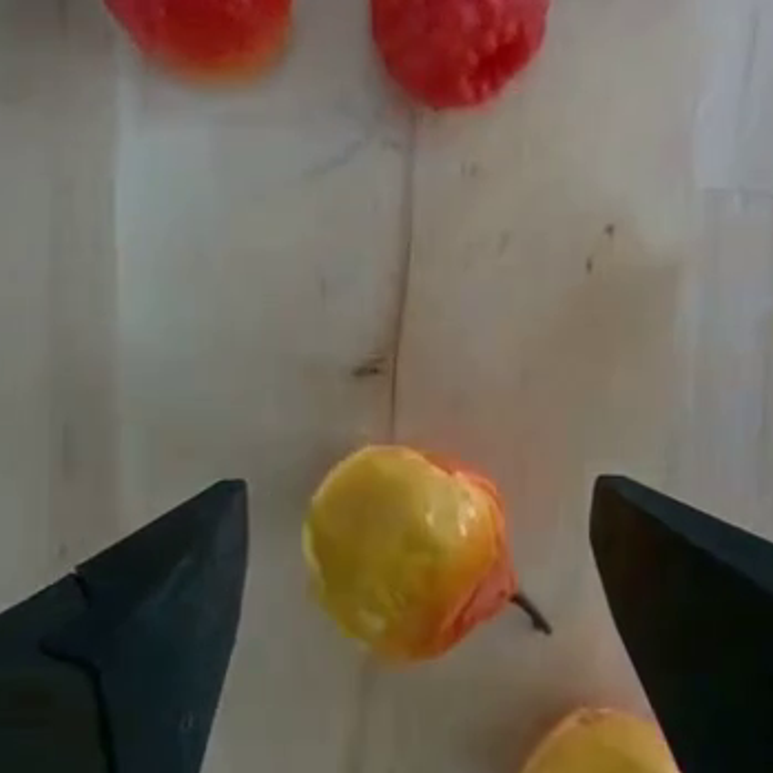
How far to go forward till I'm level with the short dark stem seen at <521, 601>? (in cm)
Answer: 0.9 cm
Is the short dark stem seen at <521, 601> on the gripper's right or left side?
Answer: right
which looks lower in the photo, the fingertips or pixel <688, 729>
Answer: pixel <688, 729>
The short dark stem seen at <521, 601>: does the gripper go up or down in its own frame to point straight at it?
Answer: down
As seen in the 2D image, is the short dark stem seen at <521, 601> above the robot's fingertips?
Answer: no
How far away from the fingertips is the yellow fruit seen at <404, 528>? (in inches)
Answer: 0.5 in
